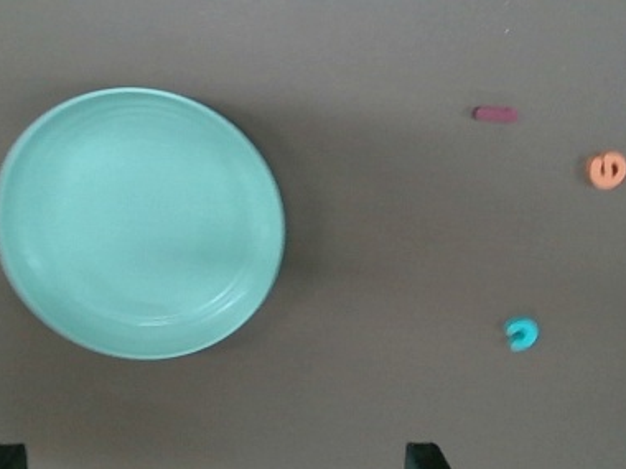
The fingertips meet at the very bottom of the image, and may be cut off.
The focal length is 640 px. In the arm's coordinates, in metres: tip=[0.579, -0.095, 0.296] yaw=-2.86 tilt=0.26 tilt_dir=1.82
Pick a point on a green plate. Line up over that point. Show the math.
Green plate: at (137, 224)
Where the gripper would land: (245, 165)
Offset right in the picture: about -0.078 m
Offset up in the picture: about -0.045 m
Picture right, in the arm's axes = (cos(yaw), sin(yaw)) = (cos(-2.86), sin(-2.86)) = (-0.961, -0.278)
Picture up, in the arm's axes = (-sin(yaw), cos(yaw)) = (0.278, -0.961)
Move = offset right * picture right + offset up * picture up = -0.078 * (-0.961, -0.278) + (-0.045) * (0.278, -0.961) = (0.062, 0.065) m
New position = tip + move = (0.579, -0.095) + (0.062, 0.065) = (0.641, -0.030) m
Distance to move = sqrt(0.062^2 + 0.065^2) = 0.090 m
Lined up already (within 0.02 m)? 0.090 >= 0.02, so no
